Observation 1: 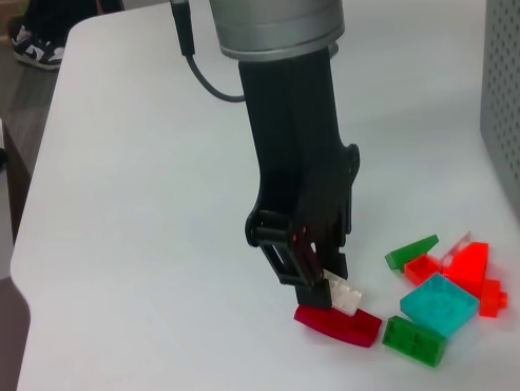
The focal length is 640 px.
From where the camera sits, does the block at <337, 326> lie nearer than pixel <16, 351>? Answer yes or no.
yes
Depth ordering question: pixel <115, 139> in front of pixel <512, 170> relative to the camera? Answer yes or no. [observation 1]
no
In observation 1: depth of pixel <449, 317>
In camera coordinates, pixel <449, 317> has a depth of 35.3 centimetres.
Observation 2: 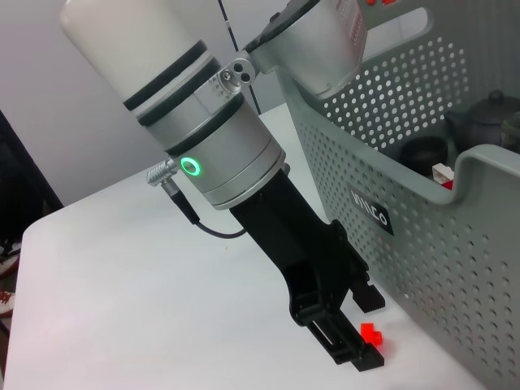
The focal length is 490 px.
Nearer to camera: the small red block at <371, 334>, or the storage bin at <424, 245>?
Of the small red block at <371, 334> and the storage bin at <424, 245>, the camera is closer to the storage bin.
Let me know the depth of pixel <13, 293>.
The camera depth at pixel <13, 293> is 202.1 centimetres.
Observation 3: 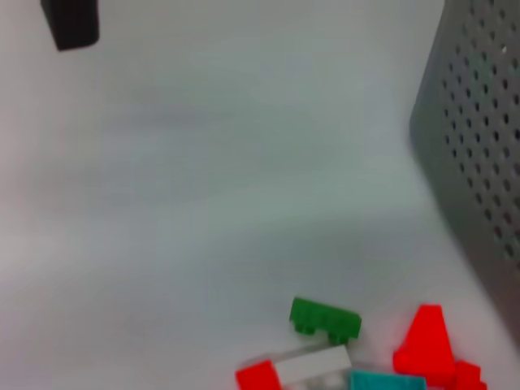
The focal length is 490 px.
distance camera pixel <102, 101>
Pixel <102, 101> lies at roughly 33.1 centimetres from the camera.
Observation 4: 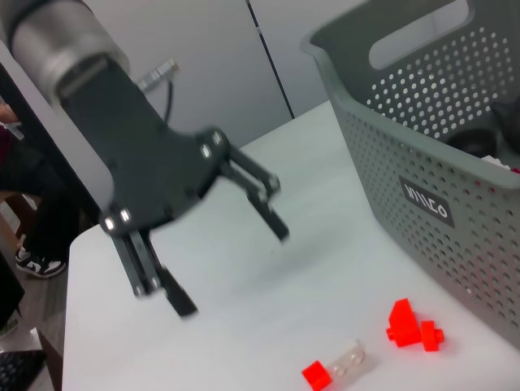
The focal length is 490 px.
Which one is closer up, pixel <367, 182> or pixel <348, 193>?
Looking at pixel <367, 182> and pixel <348, 193>, what sits nearer the lens is pixel <367, 182>.
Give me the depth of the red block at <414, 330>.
In this image, the depth of the red block at <414, 330> is roughly 36.4 centimetres.
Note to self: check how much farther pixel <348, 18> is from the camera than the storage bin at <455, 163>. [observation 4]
Relative to the camera, pixel <348, 18> is deeper than the storage bin at <455, 163> by 18.3 centimetres.
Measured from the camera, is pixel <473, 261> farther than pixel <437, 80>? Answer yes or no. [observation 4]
no
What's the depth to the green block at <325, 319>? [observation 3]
The camera depth at the green block at <325, 319> is 22.5 centimetres.
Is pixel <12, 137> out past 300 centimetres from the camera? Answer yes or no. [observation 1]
no
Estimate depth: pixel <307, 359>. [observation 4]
Seen from the camera, pixel <307, 359> lies at a depth of 39.7 centimetres.
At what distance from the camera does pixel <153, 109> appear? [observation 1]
The camera's distance to pixel <153, 109> comes out to 58.2 centimetres.
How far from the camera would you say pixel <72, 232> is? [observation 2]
Pixel <72, 232> has a depth from the camera of 68.1 centimetres.
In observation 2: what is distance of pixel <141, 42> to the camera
Judging by eye, pixel <141, 42> is 24.1 centimetres from the camera.
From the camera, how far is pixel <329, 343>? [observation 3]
Seen from the camera, pixel <329, 343> lies at a depth of 22.8 centimetres.
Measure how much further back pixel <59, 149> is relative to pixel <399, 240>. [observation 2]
The camera's distance to pixel <59, 149> is greater than its distance to pixel <399, 240> by 51.7 centimetres.
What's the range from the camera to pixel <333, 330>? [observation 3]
The range from the camera to pixel <333, 330> is 22.2 centimetres.
